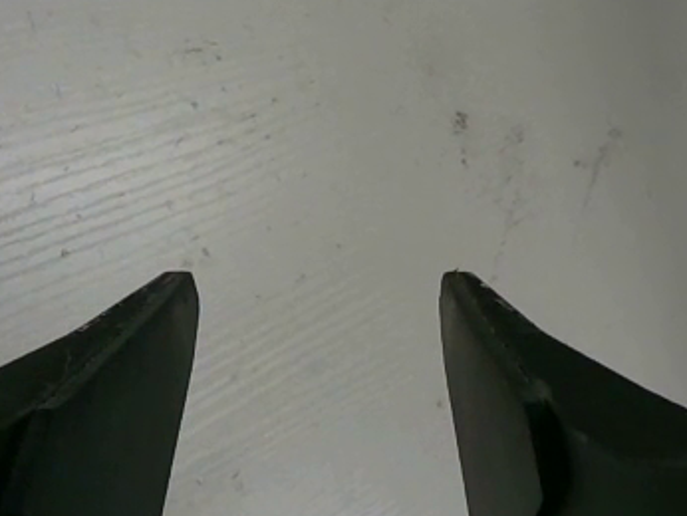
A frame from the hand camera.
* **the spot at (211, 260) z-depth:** 9.9 in
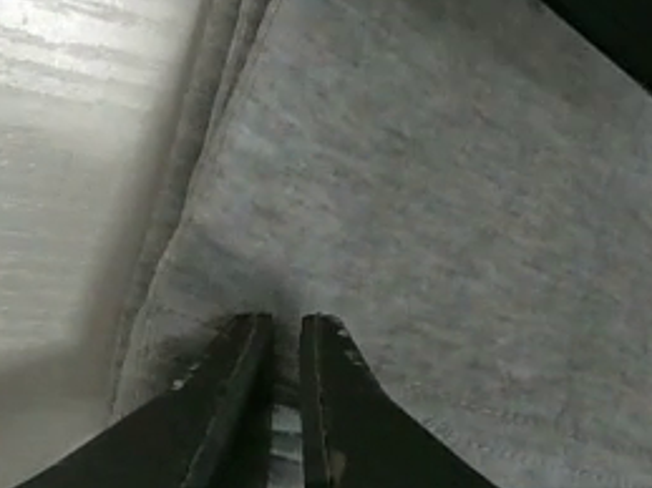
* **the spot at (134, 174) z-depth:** 5.7 in
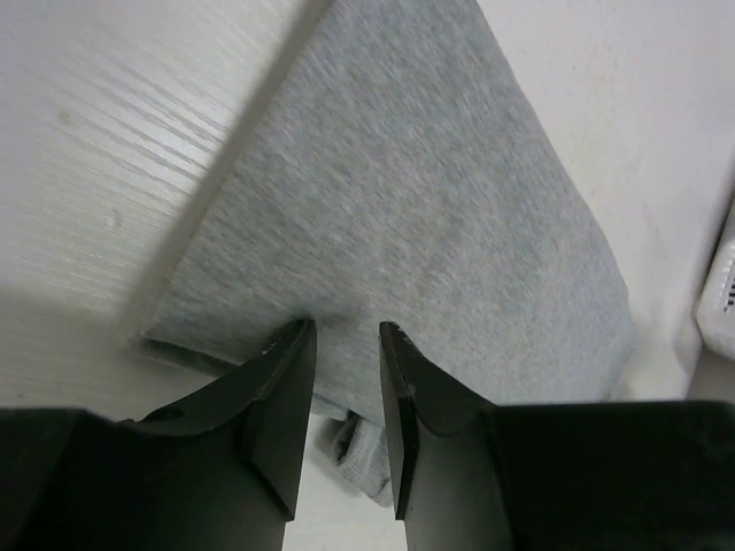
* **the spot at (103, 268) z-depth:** 4.4 in
